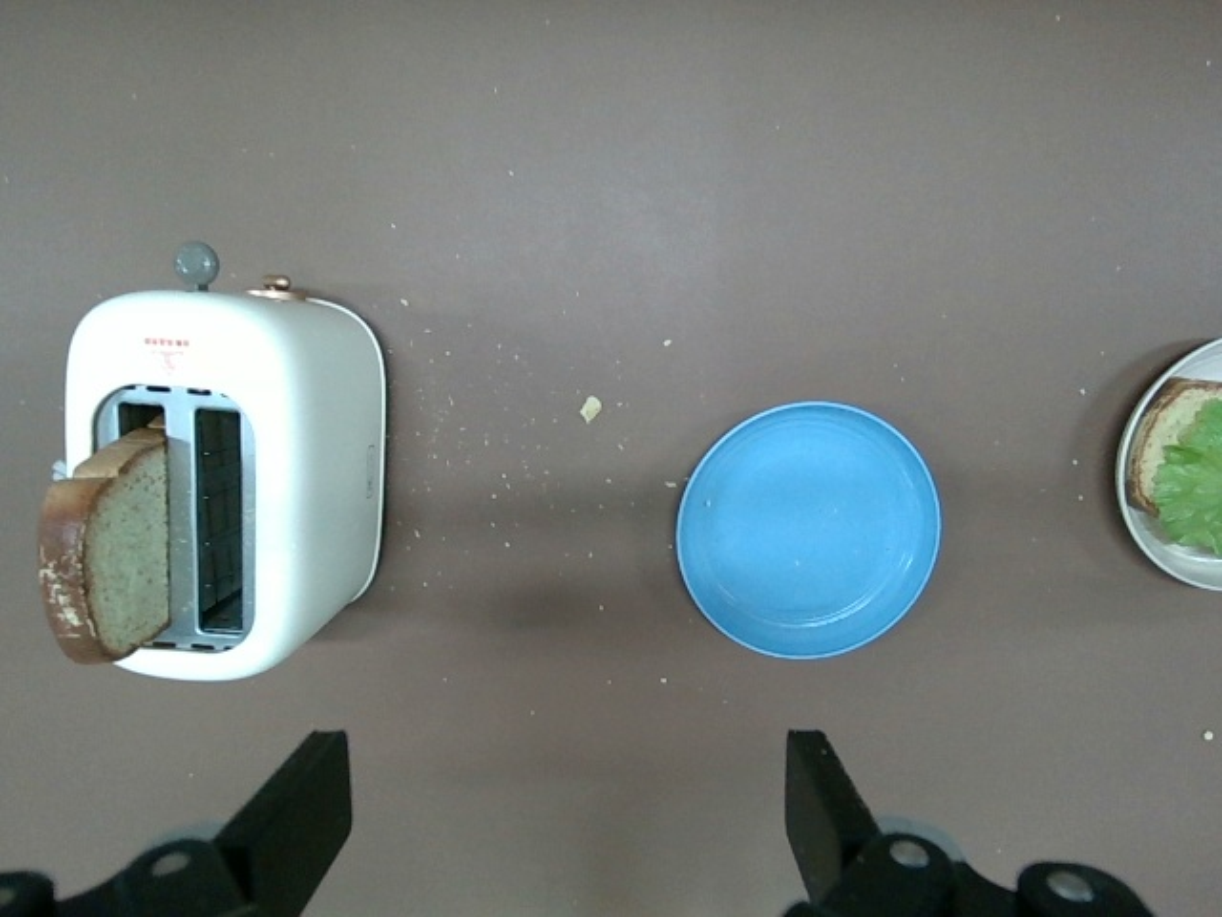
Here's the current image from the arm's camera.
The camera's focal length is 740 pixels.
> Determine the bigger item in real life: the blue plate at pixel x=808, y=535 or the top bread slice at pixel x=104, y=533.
blue plate
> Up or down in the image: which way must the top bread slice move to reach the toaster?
up
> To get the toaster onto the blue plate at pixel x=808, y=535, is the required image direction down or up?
down
